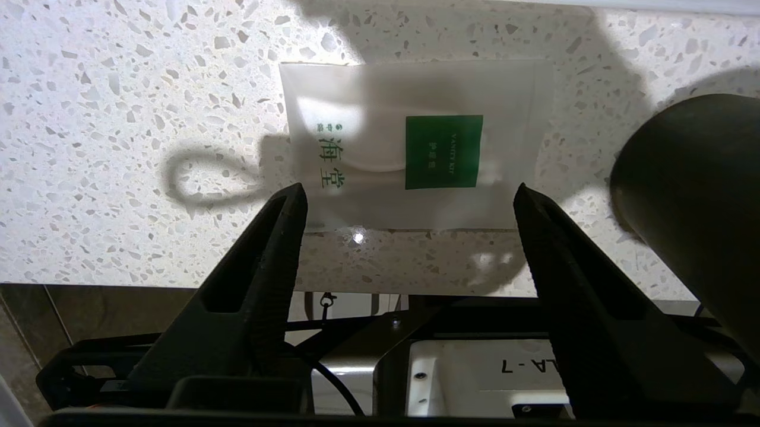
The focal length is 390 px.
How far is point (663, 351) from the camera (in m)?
0.074
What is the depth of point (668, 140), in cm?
13.6
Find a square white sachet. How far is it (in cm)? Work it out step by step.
Location: (415, 145)
Edge pixels: (294, 147), (539, 143)
Apparent size = sqrt((539 - 294)^2 + (147 - 143)^2) = 245 px
Real size ≈ 9.6 cm
Depth = focal length * real size / apparent size = 390 * 9.6 / 245 = 15.3 cm
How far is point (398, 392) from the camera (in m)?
0.332
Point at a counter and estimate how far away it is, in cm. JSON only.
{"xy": [119, 118], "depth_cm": 14.7}
